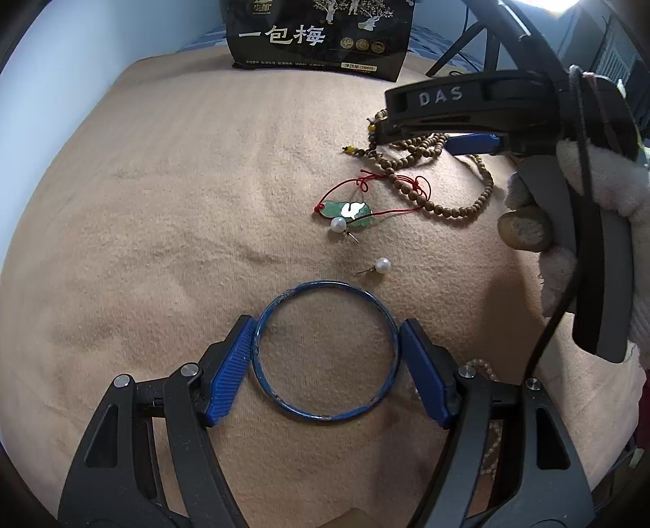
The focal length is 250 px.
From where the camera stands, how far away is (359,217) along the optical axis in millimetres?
146

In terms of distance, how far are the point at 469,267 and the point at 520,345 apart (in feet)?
0.212

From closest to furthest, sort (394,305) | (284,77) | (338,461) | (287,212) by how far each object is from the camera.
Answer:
(338,461), (394,305), (287,212), (284,77)

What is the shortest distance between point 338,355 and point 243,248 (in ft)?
0.245

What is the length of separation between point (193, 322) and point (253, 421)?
57 mm

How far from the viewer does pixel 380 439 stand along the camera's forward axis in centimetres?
9.3

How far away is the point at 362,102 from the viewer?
0.222 meters

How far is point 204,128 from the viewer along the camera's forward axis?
0.180 metres

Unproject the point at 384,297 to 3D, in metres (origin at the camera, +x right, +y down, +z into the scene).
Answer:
(0.030, 0.021, 0.127)

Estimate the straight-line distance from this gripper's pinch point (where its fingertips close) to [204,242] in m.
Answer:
0.081

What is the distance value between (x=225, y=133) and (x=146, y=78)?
0.293 m

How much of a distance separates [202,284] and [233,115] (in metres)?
0.163

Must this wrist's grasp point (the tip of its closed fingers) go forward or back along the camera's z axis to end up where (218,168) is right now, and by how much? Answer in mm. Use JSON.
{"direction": "forward", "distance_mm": 28}

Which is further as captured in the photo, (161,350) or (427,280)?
(427,280)

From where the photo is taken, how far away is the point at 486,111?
75mm

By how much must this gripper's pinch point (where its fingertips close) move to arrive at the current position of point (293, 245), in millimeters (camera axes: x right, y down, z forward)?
(-18, -41, 5)

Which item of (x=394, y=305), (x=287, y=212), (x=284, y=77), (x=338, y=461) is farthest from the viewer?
(x=284, y=77)

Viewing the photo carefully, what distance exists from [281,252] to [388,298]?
2.42 inches

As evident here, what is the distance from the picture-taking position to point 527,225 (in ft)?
0.320

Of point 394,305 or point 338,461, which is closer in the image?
point 338,461

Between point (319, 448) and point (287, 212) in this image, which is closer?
point (319, 448)

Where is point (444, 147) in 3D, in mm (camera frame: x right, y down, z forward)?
(110, -102, 199)

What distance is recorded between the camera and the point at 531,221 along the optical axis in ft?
0.314

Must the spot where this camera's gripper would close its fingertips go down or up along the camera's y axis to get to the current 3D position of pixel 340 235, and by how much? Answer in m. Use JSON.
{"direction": "up", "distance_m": 0.047}

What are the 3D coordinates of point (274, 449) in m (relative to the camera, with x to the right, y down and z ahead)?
(-0.024, 0.088, 0.088)

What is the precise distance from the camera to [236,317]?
0.115m

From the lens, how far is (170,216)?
13.6 cm
